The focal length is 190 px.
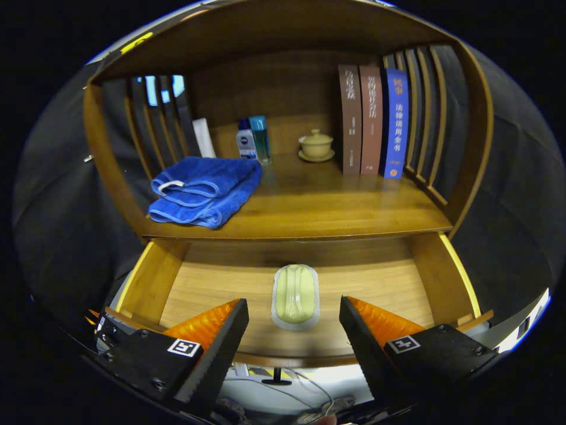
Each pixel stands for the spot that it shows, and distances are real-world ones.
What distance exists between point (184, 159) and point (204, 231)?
0.672 feet

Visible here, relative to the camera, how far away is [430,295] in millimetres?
225

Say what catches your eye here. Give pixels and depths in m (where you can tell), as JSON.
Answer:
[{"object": "clear wrapper", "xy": [296, 296]}, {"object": "white tube", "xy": [203, 136], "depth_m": 0.430}, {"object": "wooden drawer", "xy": [206, 283], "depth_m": 0.334}, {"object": "folded blue towel", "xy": [205, 190], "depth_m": 0.294}, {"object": "saucer", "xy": [316, 157], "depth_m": 0.431}]

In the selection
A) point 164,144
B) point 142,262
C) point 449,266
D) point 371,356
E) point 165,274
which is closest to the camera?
point 371,356

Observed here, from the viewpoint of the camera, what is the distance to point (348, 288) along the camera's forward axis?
0.943 feet

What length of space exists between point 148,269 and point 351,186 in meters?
0.419

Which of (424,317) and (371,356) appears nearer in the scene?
(371,356)

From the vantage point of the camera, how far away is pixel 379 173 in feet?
1.207

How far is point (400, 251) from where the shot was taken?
32.5cm

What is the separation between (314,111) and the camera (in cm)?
43.2

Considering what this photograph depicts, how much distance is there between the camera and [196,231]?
0.287 m

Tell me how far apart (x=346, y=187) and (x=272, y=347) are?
0.340m

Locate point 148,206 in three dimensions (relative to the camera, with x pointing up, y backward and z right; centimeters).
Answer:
(6.0, -109.6, -92.3)

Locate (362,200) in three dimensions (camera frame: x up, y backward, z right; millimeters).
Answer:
(23, -300, 131)

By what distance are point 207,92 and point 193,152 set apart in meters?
0.204

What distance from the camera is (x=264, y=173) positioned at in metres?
0.434

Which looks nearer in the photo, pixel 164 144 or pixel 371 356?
pixel 371 356

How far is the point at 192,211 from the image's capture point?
28.7 centimetres
